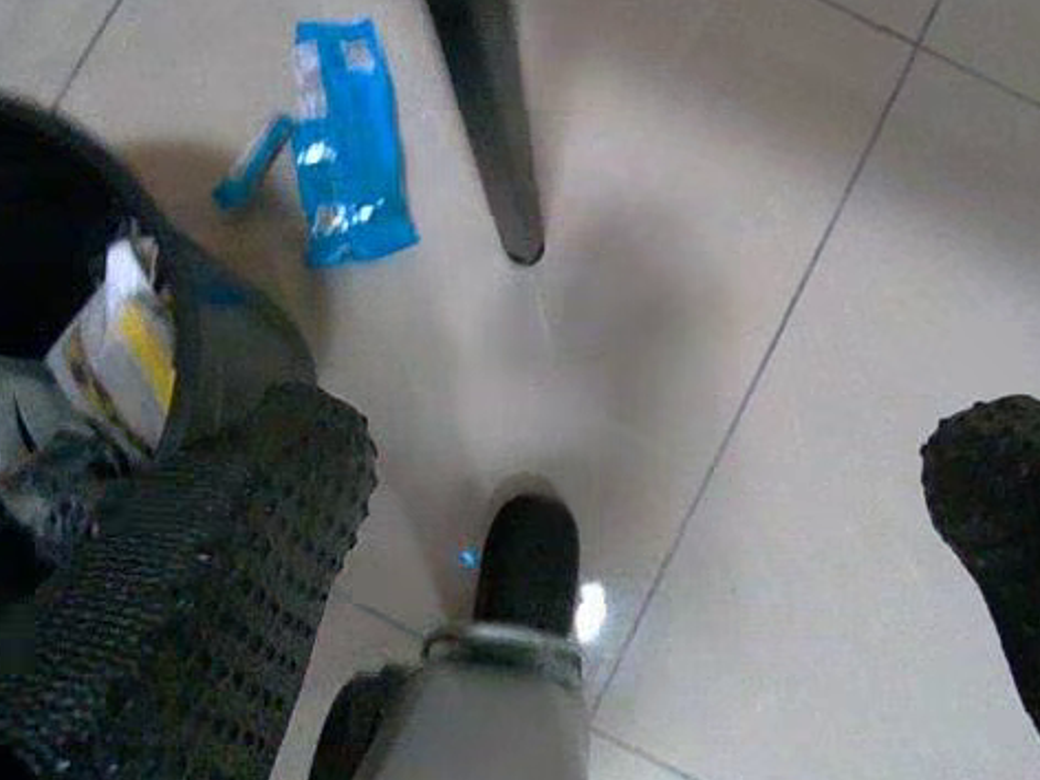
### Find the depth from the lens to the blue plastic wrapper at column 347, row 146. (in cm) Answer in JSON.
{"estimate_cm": 60.7}

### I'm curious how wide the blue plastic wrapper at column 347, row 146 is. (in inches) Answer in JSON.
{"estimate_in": 2.8}

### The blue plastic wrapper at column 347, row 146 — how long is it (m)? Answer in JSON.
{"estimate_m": 0.177}

